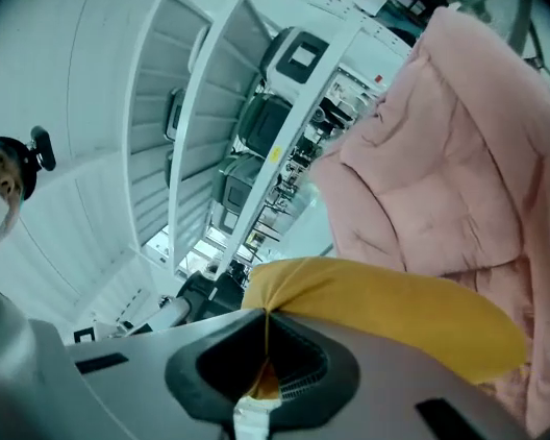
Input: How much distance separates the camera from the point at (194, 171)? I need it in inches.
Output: Approximately 35.2 inches.
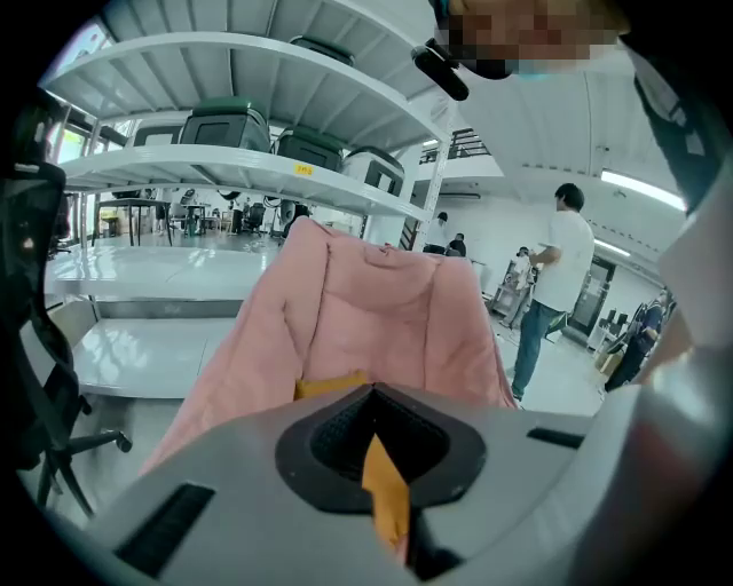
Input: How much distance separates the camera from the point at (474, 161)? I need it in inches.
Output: Approximately 101.6 inches.
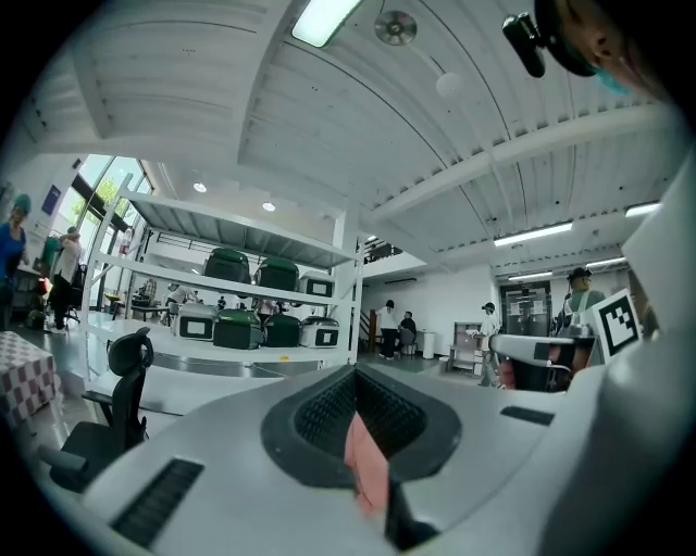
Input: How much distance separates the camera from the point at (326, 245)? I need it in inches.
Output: Approximately 50.7 inches.
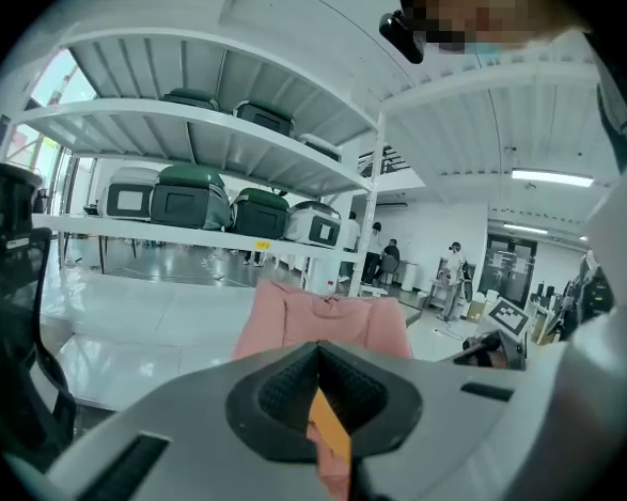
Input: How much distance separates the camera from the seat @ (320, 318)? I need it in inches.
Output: Approximately 23.8 inches.
